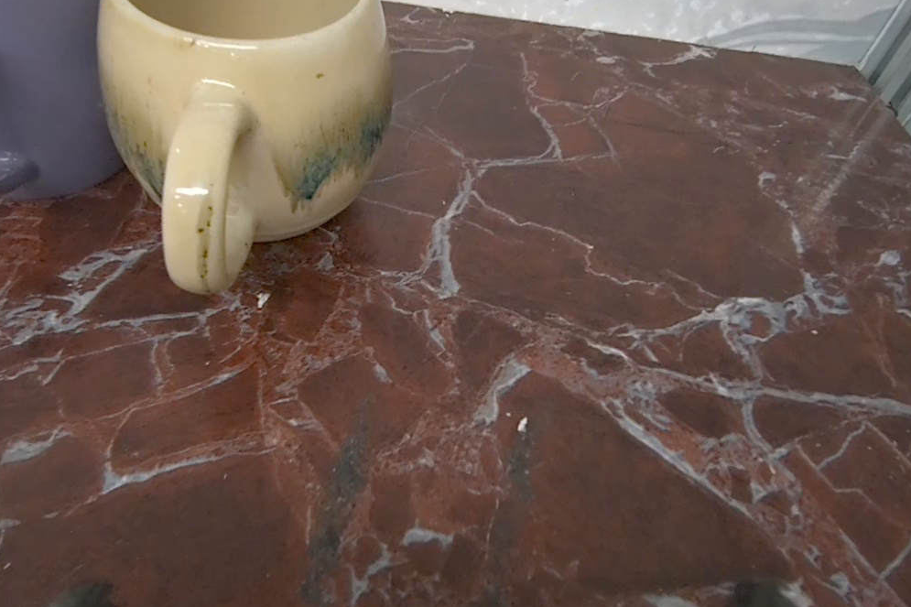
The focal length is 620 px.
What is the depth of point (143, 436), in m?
0.19
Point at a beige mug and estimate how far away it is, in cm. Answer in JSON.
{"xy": [243, 84], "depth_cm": 18.2}
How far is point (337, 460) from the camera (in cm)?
19.1
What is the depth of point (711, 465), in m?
0.20
